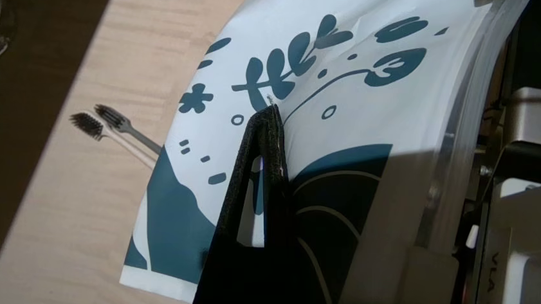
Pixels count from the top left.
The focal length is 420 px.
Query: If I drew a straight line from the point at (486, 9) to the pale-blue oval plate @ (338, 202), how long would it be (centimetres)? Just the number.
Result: not visible
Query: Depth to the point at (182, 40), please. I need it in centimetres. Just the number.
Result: 31.3
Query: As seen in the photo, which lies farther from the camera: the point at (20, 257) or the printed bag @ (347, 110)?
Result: point at (20, 257)
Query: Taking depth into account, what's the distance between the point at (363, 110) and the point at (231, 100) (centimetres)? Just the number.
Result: 5.0
